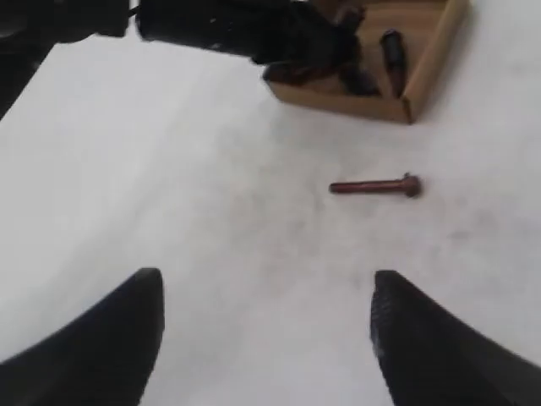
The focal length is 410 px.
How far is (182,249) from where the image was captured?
41.0 cm

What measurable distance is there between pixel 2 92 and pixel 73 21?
115.3 cm

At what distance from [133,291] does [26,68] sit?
4.472ft

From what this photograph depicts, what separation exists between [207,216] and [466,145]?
0.243 metres

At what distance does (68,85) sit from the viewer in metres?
0.670

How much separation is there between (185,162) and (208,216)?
82 mm

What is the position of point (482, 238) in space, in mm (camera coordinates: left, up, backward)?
(-148, -38, -295)

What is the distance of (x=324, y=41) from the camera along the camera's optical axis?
342 mm

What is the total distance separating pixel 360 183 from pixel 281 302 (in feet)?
0.386

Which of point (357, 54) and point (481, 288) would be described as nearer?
point (481, 288)

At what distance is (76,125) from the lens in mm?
601

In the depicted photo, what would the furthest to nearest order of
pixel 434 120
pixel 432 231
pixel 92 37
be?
pixel 92 37
pixel 434 120
pixel 432 231

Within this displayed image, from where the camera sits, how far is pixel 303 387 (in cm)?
29.9

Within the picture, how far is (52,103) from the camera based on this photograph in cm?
66.4

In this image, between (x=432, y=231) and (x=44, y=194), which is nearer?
(x=432, y=231)

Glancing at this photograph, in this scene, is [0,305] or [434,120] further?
[0,305]

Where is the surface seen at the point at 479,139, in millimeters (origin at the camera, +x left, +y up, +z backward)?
(-165, 35, -332)

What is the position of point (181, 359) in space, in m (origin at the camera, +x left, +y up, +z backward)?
(0.077, -0.148, -0.353)

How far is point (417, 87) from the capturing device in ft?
1.125

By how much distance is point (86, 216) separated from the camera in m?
0.496

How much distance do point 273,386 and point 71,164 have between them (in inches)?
16.11

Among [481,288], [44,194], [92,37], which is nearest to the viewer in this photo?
[481,288]

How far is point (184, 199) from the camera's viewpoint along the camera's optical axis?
440 mm
